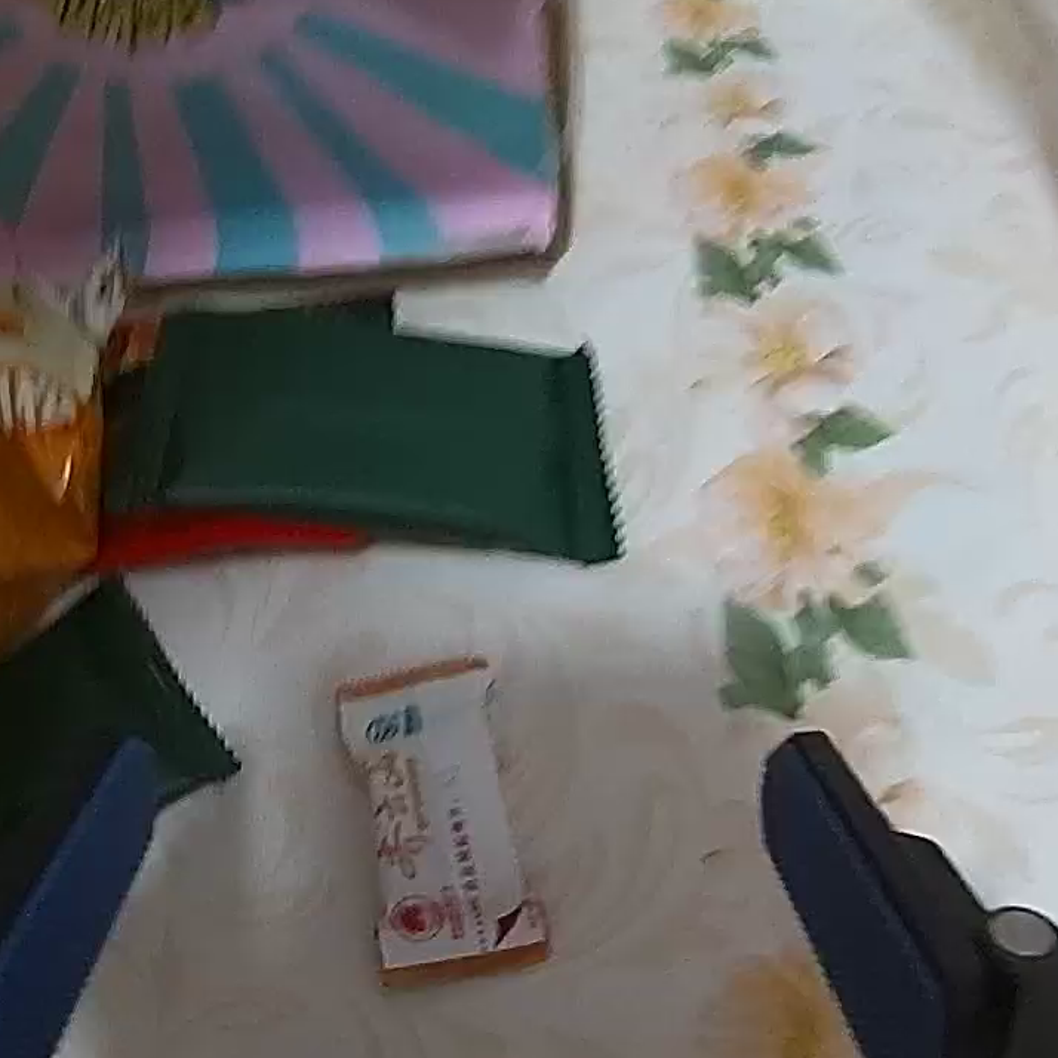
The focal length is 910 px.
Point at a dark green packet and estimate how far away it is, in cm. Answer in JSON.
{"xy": [282, 412], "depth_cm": 17.0}
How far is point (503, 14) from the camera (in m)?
0.155
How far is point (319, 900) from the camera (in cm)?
14.5
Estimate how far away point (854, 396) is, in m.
0.182
